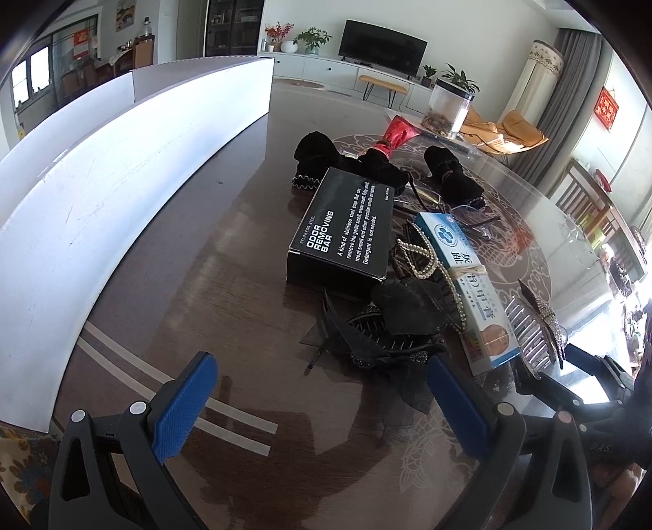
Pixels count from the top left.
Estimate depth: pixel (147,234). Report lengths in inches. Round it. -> around 7 in
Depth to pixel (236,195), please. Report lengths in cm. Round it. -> around 21 cm
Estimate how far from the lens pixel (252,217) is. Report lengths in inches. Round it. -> around 8 in
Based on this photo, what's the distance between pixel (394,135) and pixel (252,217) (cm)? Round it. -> around 21 cm
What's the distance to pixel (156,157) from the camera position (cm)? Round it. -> around 15 cm
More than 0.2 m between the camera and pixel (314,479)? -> no
